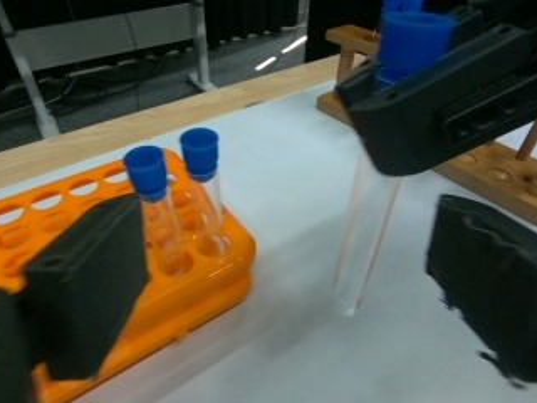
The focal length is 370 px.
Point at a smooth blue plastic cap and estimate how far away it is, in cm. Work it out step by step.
Pixel: (197, 140)
Edges: (198, 128), (198, 180)
Size in pixels = 180 - 128 = 52 px
True size ≈ 2.2 cm
Depth = focal length * true size / size in pixels = 370 * 2.2 / 52 = 15.7 cm
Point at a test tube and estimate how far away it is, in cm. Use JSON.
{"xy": [145, 167], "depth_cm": 13.9}
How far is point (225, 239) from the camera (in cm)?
20.3
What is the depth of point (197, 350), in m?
0.204
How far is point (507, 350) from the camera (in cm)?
6.7
